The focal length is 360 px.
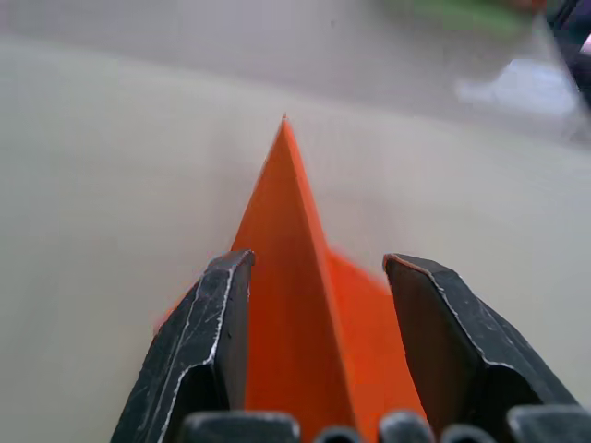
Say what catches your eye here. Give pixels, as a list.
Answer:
- wedge (287, 276)

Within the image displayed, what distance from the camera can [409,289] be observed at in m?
0.084

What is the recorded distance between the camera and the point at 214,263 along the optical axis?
84 millimetres

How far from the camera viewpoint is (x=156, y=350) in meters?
0.062

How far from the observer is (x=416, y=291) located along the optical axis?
7.9 cm

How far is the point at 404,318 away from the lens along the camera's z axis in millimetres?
87

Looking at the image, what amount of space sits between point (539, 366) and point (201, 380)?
2.20 inches

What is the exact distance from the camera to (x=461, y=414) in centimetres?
6.2

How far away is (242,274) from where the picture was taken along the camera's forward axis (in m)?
0.082

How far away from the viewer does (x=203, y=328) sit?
6.3 centimetres

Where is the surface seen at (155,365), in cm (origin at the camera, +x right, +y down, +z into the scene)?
(-2.3, 2.4, 5.9)

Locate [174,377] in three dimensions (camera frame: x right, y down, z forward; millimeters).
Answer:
(-19, 25, 56)
